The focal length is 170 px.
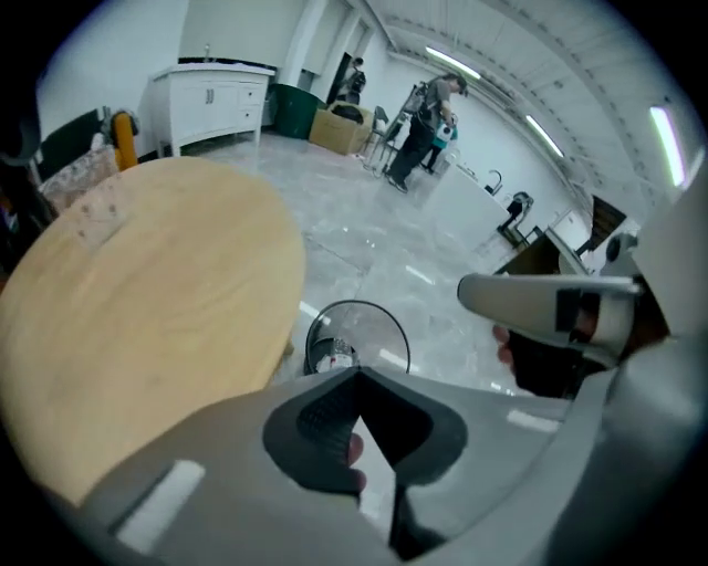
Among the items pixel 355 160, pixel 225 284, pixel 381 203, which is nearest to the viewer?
pixel 225 284

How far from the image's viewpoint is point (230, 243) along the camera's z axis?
0.138 metres

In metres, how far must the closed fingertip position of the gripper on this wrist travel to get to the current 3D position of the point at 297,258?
0.115

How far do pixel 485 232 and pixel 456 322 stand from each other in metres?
1.205

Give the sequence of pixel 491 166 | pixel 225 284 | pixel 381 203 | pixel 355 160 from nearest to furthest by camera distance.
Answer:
pixel 225 284 → pixel 381 203 → pixel 355 160 → pixel 491 166

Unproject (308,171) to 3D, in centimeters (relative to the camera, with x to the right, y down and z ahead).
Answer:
(-40.4, -96.4, 123.0)

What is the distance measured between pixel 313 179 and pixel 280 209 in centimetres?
125.7

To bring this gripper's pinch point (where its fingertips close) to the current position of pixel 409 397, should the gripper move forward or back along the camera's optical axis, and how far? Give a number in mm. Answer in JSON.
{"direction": "back", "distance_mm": 40}

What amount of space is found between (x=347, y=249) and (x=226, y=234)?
737mm

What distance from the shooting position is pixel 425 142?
1.394 m

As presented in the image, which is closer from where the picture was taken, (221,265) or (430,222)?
(221,265)

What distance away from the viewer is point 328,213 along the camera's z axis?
974mm

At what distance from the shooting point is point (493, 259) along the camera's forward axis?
183.1 cm

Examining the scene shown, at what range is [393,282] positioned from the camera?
0.852 metres

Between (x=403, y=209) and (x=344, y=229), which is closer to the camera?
(x=344, y=229)

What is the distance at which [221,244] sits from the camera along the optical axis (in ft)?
0.439

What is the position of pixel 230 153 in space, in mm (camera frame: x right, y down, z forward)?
(-1127, -1197, 1059)

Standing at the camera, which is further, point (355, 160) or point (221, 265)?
point (355, 160)

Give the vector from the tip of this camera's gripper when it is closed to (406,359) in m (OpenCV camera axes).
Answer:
(0.111, 0.121, 0.256)

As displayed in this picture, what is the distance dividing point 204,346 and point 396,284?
82.6 centimetres

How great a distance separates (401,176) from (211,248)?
7.055ft

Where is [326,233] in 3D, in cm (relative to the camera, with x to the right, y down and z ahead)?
(-15.5, -27.9, 87.0)

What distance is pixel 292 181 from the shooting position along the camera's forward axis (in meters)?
1.060

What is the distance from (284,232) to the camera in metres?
0.171

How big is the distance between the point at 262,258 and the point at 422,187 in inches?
111.45

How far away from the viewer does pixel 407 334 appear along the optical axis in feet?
2.331

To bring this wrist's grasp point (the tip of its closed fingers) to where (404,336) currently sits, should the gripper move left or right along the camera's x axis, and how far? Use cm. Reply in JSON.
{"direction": "right", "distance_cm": 10.7}
